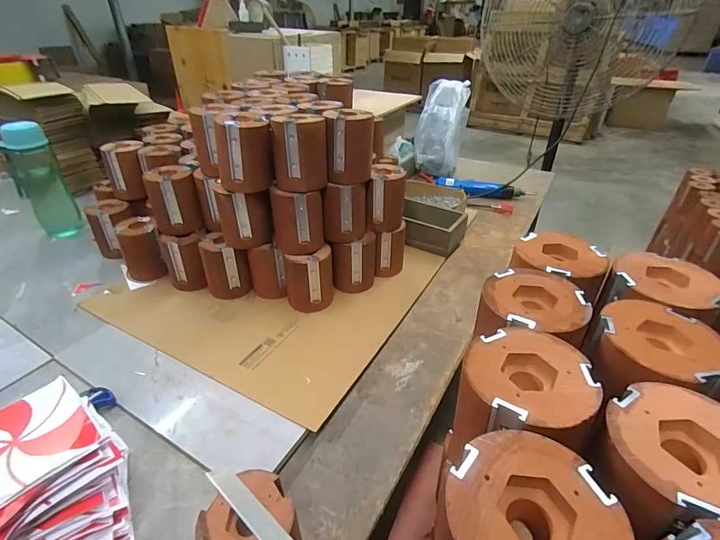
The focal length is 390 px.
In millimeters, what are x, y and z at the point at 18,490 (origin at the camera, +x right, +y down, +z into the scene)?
(-271, 175, 310)

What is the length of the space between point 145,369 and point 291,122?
0.406 m

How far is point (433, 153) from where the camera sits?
1.111 m

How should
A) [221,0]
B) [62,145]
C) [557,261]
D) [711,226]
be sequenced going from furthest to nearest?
[221,0] → [711,226] → [62,145] → [557,261]

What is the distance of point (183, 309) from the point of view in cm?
67.4

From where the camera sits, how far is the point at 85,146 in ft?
3.320

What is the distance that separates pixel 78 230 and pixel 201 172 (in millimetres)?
437

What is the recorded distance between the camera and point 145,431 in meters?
0.478

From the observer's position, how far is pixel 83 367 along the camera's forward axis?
0.572 metres

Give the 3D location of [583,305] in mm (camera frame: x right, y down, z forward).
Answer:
(167, 26, 292)

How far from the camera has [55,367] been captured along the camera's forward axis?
575mm

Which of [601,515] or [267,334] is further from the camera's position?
[267,334]

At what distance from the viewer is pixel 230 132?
53.5 cm

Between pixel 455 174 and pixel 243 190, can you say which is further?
pixel 455 174

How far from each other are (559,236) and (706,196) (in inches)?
49.31

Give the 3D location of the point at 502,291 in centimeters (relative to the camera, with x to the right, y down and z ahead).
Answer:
(11.3, 1.7, 31.0)

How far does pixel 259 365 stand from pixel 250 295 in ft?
0.571

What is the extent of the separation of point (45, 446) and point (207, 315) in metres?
0.329

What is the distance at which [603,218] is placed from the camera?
2.282m

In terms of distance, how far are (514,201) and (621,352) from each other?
835mm

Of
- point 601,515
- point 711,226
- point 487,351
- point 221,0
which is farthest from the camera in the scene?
point 221,0

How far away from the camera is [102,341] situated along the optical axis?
62.0 centimetres

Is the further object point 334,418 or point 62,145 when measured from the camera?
point 62,145
